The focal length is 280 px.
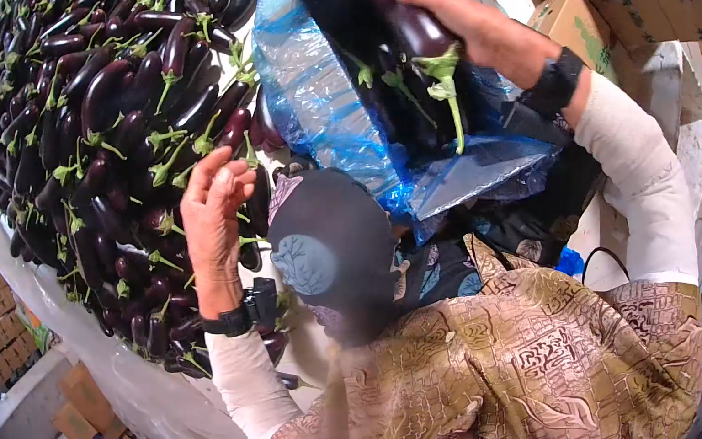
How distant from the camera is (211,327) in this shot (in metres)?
0.29

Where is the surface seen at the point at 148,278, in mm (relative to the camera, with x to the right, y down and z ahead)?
(-610, 189, 675)

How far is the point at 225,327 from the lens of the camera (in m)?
0.29

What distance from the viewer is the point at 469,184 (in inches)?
10.36

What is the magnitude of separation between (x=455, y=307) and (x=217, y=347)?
293 mm

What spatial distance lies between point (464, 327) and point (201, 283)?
296 millimetres

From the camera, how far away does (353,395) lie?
0.830ft

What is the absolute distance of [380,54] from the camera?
0.38 meters

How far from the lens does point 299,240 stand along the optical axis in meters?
0.20

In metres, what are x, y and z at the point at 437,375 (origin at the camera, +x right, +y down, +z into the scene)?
(0.081, 0.147, 0.226)

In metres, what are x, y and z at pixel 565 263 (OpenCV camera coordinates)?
(0.613, 0.138, 0.624)

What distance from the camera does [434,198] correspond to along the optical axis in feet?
0.92

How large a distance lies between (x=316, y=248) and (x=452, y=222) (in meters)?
0.31

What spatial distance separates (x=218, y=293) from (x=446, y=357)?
0.25 metres

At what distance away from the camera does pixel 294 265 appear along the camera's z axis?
0.21m

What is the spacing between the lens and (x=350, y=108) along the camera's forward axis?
0.31 meters
